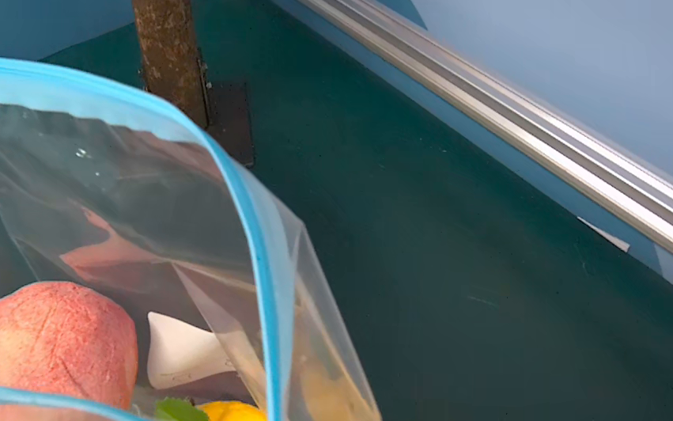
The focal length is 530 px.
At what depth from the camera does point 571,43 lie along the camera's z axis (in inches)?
19.53

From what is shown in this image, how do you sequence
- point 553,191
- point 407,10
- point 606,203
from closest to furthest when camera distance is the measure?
point 606,203 < point 553,191 < point 407,10

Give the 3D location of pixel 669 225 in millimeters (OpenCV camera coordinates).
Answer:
(239, 14, 444)

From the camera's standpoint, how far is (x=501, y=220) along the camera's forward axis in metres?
0.530

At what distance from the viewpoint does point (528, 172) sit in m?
0.559

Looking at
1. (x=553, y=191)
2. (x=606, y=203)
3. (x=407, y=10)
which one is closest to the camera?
(x=606, y=203)

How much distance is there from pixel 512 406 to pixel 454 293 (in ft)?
0.319

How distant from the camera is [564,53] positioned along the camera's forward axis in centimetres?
50.3

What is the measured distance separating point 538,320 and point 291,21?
50.4 centimetres

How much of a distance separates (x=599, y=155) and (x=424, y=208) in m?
0.143

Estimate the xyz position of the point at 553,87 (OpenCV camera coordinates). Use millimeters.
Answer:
(183, -97, 522)

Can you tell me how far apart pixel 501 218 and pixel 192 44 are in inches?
13.12

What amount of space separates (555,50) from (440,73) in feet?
0.325

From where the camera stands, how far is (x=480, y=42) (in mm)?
563

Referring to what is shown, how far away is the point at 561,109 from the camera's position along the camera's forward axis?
52.1cm

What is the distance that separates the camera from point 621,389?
1.377ft

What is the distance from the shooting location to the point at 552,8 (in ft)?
1.632

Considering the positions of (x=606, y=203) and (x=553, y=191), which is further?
(x=553, y=191)

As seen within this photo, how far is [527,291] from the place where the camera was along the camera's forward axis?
0.475m

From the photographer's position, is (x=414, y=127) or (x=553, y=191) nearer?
(x=553, y=191)

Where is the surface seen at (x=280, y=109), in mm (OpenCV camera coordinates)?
(-71, -108, 630)

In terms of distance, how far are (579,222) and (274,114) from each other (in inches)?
12.85
